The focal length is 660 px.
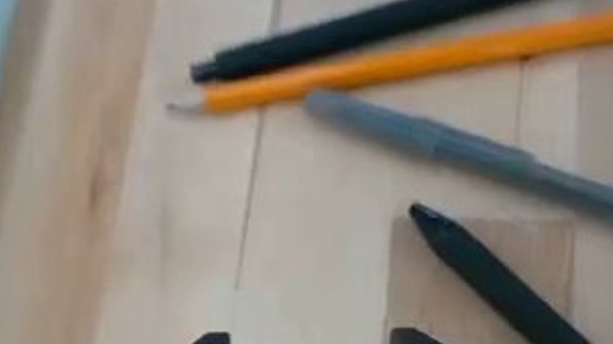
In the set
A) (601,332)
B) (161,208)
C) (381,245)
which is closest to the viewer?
(601,332)

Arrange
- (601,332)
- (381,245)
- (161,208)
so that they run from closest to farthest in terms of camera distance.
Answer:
(601,332), (381,245), (161,208)

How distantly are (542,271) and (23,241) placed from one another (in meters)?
0.161

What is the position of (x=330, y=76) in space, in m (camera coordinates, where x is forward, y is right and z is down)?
(0.204, 0.007, -0.028)

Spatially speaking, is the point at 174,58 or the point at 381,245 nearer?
the point at 381,245

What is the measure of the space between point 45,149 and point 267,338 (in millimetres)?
106

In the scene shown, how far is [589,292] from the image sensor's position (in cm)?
16.8

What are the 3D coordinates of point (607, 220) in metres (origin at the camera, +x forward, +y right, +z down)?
(0.173, 0.076, 0.013)

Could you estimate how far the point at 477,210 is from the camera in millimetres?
182

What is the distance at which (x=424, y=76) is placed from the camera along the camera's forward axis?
7.89 inches

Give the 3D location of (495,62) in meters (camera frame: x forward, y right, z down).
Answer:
(0.197, 0.053, -0.031)

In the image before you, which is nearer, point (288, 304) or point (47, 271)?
point (288, 304)

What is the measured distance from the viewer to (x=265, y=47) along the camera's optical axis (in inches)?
8.25

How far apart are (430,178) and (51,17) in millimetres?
153

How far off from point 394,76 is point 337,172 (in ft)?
0.107

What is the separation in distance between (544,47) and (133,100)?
0.420 feet

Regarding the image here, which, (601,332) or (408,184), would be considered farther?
(408,184)

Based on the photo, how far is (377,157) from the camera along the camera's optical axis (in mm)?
194

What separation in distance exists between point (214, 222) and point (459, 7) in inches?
3.73

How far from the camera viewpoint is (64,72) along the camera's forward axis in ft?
0.771

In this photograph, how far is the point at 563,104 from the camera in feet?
0.615

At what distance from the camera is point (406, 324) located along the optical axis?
0.575 ft

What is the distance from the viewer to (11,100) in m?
0.236
